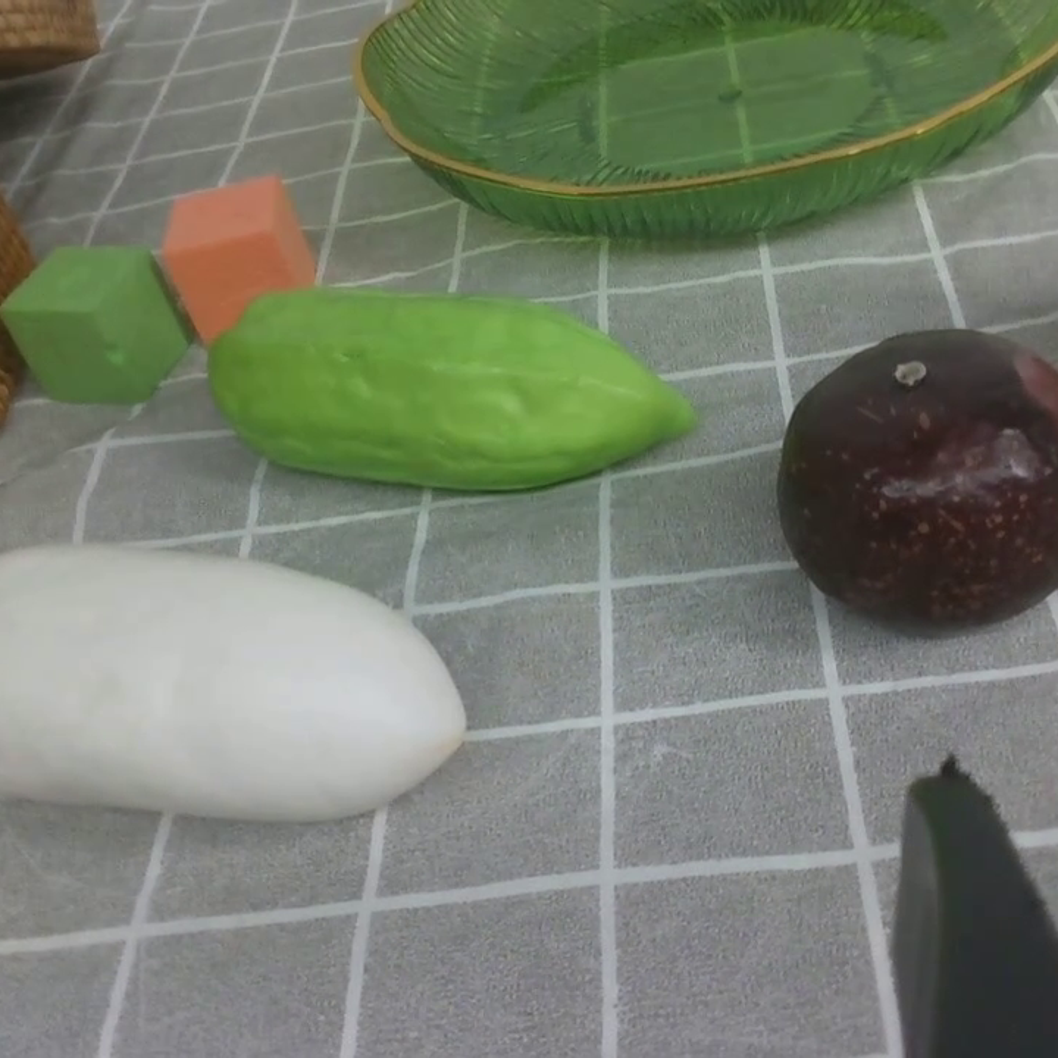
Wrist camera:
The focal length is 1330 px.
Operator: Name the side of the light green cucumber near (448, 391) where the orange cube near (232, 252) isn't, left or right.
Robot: right
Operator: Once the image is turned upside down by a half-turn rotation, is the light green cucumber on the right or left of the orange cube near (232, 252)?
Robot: left
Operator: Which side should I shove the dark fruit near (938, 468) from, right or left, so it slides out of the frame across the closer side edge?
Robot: left
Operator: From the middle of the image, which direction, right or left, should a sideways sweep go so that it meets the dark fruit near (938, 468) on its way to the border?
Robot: right
